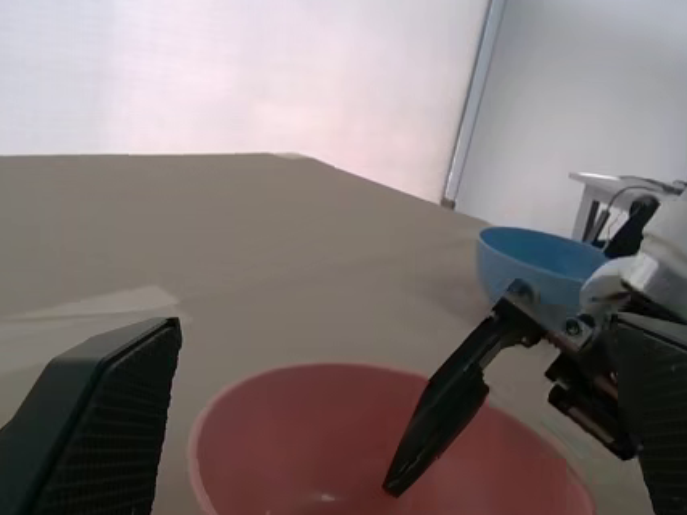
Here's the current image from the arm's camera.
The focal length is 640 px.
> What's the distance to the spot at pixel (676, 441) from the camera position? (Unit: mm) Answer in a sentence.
From where the picture was taken, the spot at pixel (676, 441) is about 81 millimeters away.
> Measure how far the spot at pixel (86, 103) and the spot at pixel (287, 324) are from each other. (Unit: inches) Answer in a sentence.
The spot at pixel (287, 324) lies at a distance from the spot at pixel (86, 103) of about 24 inches.
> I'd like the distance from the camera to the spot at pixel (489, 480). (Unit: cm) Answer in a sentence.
The camera is separated from the spot at pixel (489, 480) by 24 centimeters.
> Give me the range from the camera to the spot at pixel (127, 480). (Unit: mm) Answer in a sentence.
The spot at pixel (127, 480) lies at roughly 76 millimeters from the camera.
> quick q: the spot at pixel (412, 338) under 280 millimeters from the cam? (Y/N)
N
